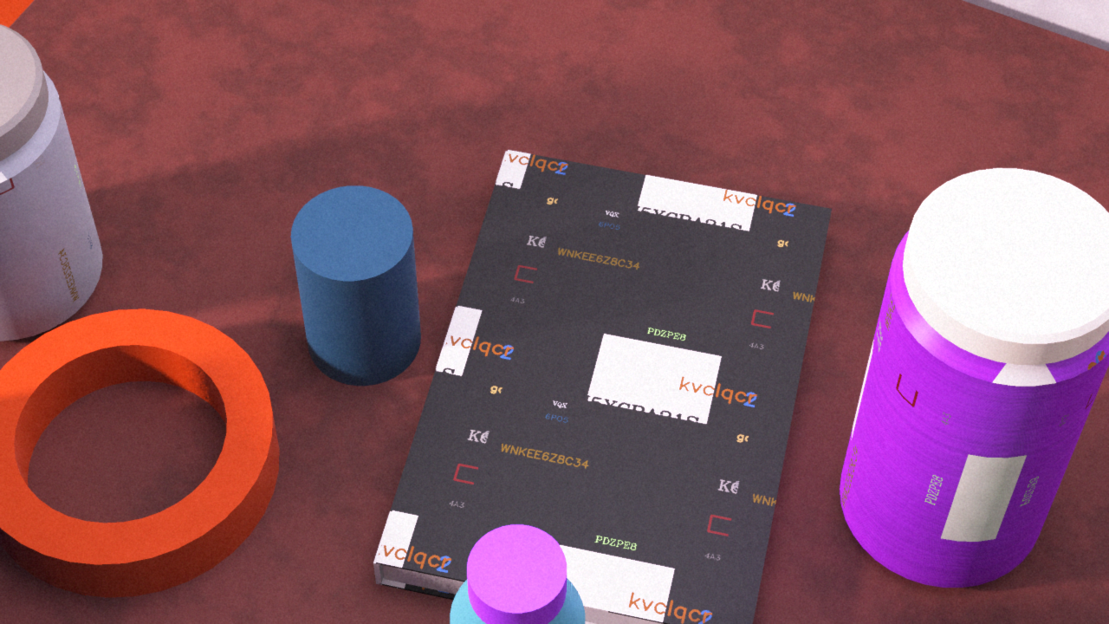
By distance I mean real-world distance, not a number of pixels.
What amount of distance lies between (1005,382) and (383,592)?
237mm

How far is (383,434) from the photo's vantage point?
752 mm

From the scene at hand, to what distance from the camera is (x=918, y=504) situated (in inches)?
26.52

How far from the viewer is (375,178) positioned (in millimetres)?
825

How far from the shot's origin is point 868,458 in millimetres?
684

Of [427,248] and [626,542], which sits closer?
[626,542]

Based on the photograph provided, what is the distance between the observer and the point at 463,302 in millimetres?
769

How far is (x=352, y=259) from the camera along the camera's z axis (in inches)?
28.22

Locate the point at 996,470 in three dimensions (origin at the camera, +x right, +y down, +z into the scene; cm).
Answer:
(14.2, 5.1, 64.6)

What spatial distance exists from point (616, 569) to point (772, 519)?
0.195ft

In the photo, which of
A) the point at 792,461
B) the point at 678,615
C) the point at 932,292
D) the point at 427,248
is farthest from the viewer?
the point at 427,248

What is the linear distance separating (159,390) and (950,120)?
0.346m

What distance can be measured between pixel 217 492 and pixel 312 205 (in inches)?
4.30

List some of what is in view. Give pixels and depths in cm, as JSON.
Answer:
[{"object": "jar", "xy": [978, 376], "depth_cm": 60.8}]

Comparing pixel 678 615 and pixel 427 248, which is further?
pixel 427 248

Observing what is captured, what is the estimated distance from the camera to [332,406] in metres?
0.759

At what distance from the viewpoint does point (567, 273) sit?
30.59 inches

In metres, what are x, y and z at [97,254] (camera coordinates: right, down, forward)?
(-0.178, -0.022, 0.781)
